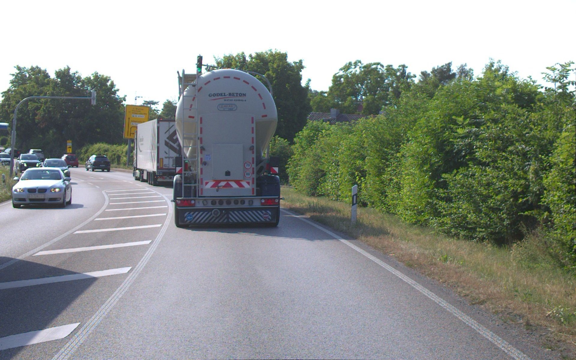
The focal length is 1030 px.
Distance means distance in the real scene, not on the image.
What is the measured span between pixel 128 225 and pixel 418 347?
57.5 feet

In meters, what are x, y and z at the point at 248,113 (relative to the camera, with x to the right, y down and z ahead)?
(-0.89, -1.46, 24.06)

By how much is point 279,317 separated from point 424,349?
85.1 inches

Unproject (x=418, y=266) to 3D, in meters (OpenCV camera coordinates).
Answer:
(1.94, 1.32, 15.02)

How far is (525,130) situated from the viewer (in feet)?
60.0

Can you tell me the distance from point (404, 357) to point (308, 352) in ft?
2.55

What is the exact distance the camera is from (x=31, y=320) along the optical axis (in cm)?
998

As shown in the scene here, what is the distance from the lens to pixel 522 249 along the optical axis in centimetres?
1722

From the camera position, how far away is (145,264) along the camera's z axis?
15.7 metres

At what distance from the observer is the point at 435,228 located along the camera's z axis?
24.5 meters

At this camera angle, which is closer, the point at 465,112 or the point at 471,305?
the point at 471,305

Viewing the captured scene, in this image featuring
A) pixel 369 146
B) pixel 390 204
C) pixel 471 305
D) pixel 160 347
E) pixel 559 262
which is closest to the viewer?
pixel 160 347

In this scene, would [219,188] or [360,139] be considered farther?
[360,139]

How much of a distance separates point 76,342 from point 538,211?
1198 centimetres

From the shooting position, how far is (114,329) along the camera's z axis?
9.41 meters

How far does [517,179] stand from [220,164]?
7.64 m

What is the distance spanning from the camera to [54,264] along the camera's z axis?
15.6 metres

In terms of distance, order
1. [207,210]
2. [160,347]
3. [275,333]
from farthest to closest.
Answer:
[207,210], [275,333], [160,347]

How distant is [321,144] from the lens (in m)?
48.3

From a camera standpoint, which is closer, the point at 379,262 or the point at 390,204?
the point at 379,262

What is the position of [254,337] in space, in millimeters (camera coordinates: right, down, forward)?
(-275, 1412, 9032)

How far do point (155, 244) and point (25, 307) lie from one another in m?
8.37

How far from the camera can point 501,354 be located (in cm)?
827
